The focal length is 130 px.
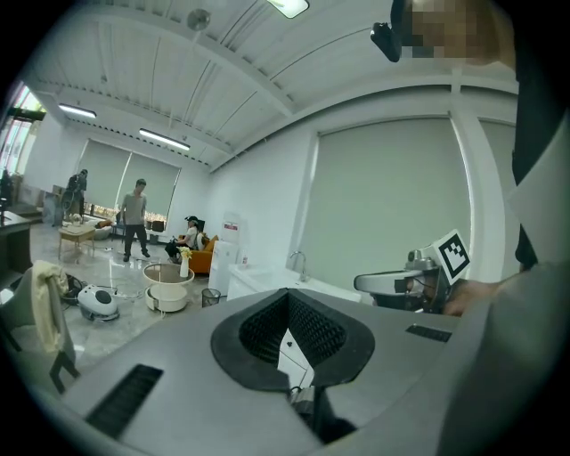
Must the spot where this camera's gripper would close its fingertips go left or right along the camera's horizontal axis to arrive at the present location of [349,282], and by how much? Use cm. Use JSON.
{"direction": "right", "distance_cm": 57.6}

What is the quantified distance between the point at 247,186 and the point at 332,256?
1.900 m

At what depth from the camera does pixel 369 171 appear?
1.178 metres

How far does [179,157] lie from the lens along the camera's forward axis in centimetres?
357.2

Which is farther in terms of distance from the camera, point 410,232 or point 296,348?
point 410,232

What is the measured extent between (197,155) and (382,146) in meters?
4.840

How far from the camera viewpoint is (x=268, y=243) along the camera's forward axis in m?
1.683

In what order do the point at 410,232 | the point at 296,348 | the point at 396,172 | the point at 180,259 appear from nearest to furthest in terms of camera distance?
the point at 296,348 < the point at 410,232 < the point at 396,172 < the point at 180,259

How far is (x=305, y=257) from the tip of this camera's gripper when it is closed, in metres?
1.410

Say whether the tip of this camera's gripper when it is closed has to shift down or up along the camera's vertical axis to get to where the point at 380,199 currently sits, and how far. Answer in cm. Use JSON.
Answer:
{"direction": "up", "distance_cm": 28.4}

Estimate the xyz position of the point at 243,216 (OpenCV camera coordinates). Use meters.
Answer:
(-0.720, -0.128, 2.243)

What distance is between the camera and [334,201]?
1.379m

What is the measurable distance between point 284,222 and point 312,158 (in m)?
0.894

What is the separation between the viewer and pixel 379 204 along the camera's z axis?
1.070 meters

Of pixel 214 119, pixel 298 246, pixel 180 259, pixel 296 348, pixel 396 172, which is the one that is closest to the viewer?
pixel 296 348

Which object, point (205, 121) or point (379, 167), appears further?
point (205, 121)

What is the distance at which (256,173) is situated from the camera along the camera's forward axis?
2.249 m

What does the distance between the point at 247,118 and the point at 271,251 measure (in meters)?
2.301

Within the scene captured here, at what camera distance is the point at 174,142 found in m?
2.157

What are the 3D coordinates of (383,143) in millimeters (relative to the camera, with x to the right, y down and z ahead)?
(1023, -844, 1101)

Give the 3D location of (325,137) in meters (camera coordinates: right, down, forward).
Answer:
(0.543, -1.182, 1.609)

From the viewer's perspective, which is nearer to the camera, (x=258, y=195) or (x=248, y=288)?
(x=248, y=288)

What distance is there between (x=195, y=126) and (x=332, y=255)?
3.570 meters

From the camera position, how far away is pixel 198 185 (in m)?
4.179

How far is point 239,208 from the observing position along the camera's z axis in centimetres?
240.5

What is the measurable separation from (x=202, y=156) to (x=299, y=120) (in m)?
3.495

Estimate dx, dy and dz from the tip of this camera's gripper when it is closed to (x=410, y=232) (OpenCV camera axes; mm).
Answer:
(1006, 10, 756)
